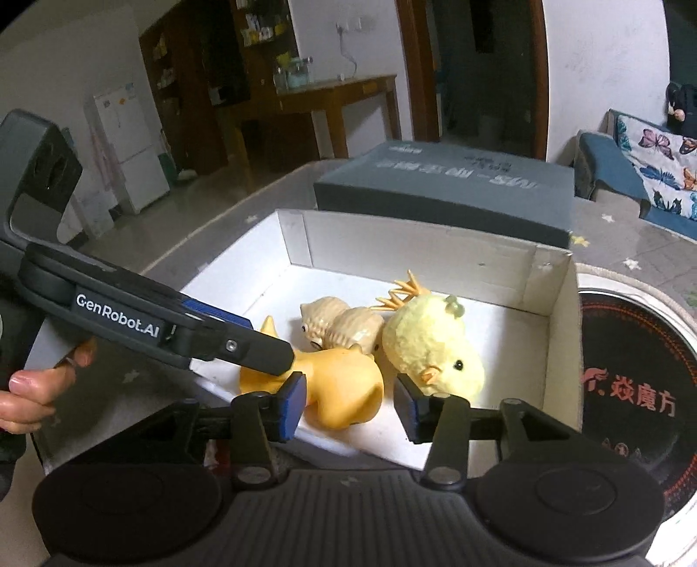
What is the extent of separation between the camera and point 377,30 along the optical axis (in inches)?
56.93

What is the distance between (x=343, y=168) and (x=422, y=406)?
319mm

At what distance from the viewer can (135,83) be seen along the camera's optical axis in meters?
2.327

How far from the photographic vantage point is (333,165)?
59.4 centimetres

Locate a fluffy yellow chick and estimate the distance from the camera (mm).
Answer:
[431,349], 169 mm

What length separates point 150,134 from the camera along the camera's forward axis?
2.663m

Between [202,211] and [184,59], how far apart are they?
1850 mm

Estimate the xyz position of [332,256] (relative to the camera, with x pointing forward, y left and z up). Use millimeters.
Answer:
(304, 14, 43)

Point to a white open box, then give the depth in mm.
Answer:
(435, 248), 246 mm

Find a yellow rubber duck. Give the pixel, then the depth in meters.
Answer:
[344,384], 0.162 meters

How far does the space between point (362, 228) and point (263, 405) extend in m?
0.200

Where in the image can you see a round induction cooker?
[631,392]

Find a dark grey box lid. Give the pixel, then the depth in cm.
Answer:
(448, 192), 27.1 cm

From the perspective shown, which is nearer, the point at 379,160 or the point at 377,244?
the point at 377,244

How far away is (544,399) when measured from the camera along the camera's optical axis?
180 mm

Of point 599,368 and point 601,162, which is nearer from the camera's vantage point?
point 599,368

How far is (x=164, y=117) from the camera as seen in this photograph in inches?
110.92

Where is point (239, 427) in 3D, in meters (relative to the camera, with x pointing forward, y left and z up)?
(0.074, 0.027, -0.031)

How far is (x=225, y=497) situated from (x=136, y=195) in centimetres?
354.9

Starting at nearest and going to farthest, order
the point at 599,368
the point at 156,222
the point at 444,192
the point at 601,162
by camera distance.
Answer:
the point at 599,368
the point at 444,192
the point at 601,162
the point at 156,222

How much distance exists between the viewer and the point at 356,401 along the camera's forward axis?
0.160 m

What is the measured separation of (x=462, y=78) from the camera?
2.614m
